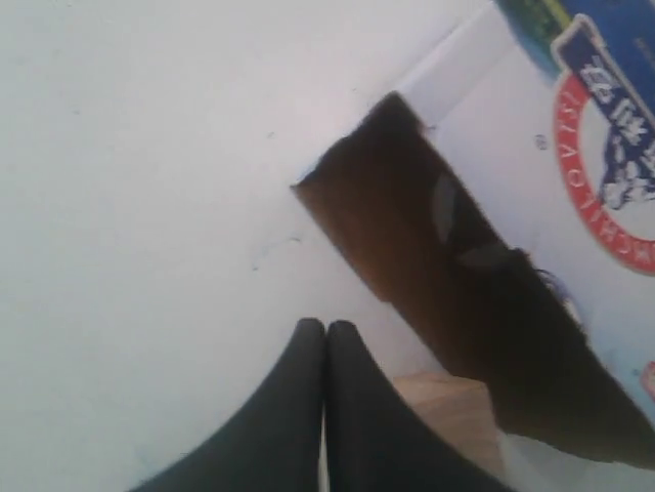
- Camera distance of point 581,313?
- 22.7 cm
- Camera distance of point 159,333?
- 28.2 cm
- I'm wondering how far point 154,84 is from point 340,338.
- 25.7 cm
